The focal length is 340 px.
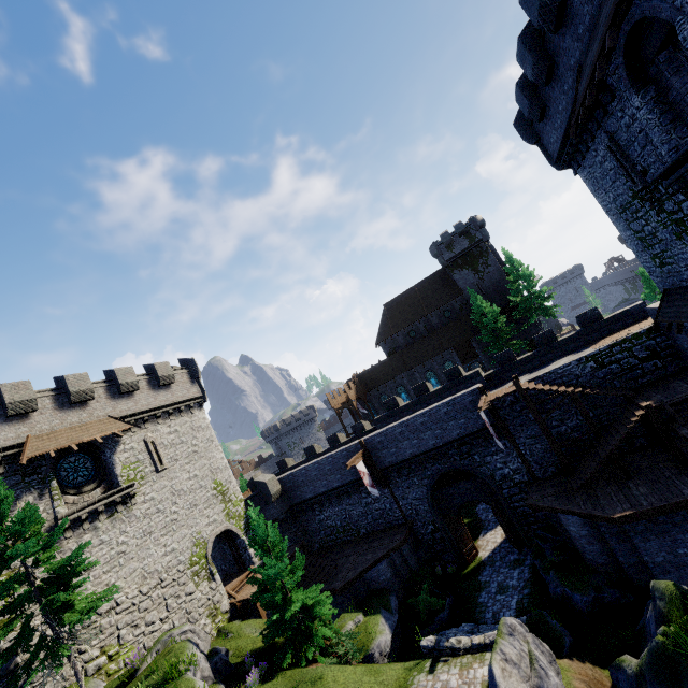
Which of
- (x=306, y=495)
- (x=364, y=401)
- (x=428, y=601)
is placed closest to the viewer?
(x=428, y=601)

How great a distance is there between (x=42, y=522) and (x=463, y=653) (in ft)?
63.5

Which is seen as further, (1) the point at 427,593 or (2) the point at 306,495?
(2) the point at 306,495

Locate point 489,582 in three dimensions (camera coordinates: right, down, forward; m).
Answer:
(9.08, 14.85, 21.45)

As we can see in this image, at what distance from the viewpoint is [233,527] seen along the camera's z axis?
26125 millimetres

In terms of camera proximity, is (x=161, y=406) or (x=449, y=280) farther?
(x=449, y=280)

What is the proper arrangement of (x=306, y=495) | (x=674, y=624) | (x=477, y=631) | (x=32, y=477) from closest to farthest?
(x=674, y=624), (x=477, y=631), (x=32, y=477), (x=306, y=495)

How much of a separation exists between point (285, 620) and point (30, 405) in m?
18.1

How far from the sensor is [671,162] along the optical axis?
10055 millimetres

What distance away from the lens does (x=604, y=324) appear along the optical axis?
23.1 metres

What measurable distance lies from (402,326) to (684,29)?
150ft

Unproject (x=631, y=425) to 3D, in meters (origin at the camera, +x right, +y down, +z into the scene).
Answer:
(14.41, 4.07, 17.23)

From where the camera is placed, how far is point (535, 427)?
2216cm

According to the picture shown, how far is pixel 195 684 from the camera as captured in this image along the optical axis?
12.5 metres

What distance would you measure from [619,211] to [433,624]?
77.2 ft

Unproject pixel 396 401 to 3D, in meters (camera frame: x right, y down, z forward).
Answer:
(4.55, 5.02, 30.00)

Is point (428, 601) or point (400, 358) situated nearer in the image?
point (428, 601)

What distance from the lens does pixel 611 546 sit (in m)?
16.6

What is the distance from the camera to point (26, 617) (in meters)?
13.6

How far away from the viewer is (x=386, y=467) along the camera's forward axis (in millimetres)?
26172

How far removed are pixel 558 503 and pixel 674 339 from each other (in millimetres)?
10775

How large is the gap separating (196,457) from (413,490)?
1685cm

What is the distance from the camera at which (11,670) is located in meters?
14.5
